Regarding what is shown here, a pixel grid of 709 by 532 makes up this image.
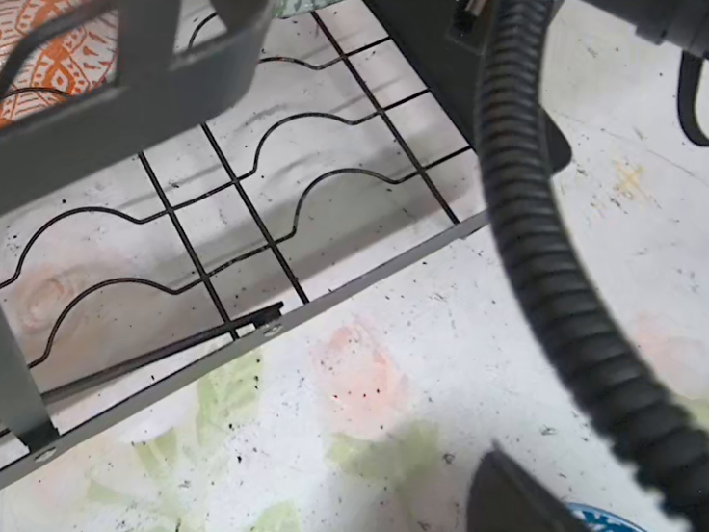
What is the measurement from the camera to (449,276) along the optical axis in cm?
37.0

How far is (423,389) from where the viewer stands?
1.138 feet

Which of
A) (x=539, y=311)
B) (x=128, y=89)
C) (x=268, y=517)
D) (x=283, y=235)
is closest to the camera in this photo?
(x=128, y=89)

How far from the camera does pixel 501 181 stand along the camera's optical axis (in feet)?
0.338

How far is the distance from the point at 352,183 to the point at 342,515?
15.0 cm

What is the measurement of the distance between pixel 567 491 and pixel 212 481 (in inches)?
6.31

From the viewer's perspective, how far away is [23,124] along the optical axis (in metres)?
0.064

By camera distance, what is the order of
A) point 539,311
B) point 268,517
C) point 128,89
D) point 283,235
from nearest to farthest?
point 128,89 → point 539,311 → point 268,517 → point 283,235

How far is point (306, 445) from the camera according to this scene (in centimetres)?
31.9

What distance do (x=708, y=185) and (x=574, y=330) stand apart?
1.286ft

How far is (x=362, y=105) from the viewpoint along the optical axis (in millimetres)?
381

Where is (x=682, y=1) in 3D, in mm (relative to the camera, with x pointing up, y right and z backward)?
(70, 86, -204)

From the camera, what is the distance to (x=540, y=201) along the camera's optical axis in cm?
10.0

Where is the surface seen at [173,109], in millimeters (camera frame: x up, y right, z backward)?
(18, -22, -79)

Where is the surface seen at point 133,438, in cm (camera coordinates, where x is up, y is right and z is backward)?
(-7.2, -9.8, -29.1)

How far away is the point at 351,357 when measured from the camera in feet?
1.111

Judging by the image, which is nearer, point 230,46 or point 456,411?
point 230,46

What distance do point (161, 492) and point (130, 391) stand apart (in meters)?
0.040

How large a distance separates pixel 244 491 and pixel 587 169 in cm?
25.5

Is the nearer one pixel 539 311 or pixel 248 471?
pixel 539 311

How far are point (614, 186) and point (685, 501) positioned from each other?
1.181 feet

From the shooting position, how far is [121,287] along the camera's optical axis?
0.307 metres

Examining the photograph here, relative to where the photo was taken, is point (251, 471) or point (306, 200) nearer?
point (251, 471)
